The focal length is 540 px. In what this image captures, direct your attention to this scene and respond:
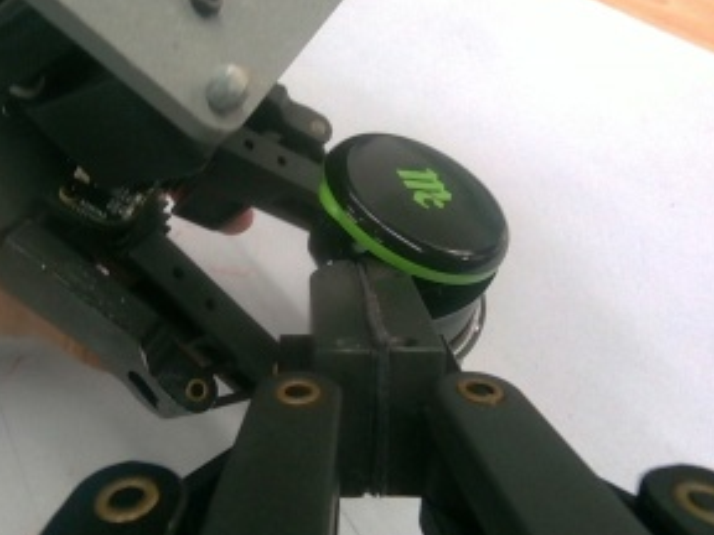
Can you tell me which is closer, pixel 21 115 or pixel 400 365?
pixel 400 365

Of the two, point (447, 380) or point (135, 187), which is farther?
point (135, 187)

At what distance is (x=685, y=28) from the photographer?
356 millimetres

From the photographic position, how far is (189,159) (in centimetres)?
8.7

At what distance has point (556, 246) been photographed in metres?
0.241

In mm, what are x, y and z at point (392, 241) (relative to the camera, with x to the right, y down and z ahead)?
(6, -5, 98)

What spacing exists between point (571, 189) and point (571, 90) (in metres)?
0.070

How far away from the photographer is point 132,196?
0.107m

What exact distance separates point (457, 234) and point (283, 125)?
69 mm

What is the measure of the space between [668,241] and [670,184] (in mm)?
33

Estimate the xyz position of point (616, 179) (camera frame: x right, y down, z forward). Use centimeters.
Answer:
(11.8, -4.0, 26.0)

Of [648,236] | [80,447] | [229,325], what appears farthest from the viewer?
[648,236]

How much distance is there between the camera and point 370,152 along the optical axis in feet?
0.366

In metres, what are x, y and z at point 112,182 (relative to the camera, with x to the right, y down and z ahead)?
(-0.045, -0.016, 0.096)

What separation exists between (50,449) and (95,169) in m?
0.152

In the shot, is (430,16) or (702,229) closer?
(702,229)

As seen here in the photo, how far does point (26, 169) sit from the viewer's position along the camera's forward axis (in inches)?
3.83

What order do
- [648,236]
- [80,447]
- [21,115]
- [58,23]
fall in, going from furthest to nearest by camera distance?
[648,236] → [80,447] → [21,115] → [58,23]

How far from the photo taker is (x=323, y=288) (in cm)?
9.1

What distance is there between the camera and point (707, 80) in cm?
29.4

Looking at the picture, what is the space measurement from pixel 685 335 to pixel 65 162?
0.220m

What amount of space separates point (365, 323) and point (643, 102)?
0.267m

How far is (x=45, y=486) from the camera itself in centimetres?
18.9
